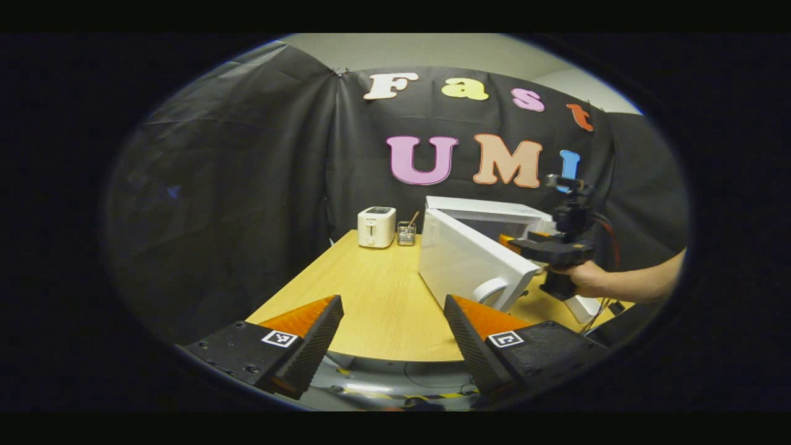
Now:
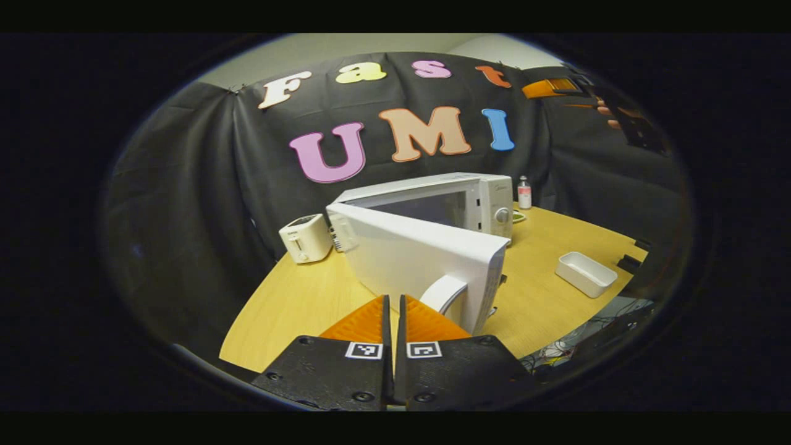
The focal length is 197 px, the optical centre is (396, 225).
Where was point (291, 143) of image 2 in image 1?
[389, 140]
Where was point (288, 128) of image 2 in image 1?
[388, 125]
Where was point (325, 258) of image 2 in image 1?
[387, 246]
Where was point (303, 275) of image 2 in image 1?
[364, 256]
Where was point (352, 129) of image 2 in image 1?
[447, 143]
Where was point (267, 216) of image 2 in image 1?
[342, 198]
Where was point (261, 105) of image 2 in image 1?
[366, 95]
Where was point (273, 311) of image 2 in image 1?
[336, 280]
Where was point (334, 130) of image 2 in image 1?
[431, 139]
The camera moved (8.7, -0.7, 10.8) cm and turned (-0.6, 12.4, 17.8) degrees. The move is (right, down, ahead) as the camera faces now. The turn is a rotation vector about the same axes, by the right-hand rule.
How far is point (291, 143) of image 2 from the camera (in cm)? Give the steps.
Same point in image 1: (389, 140)
Lens distortion: too large to triangulate
Estimated depth ≈ 66.5 cm
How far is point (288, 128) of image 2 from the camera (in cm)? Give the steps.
Same point in image 1: (388, 125)
Lens distortion: too large to triangulate
Estimated depth ≈ 63.8 cm
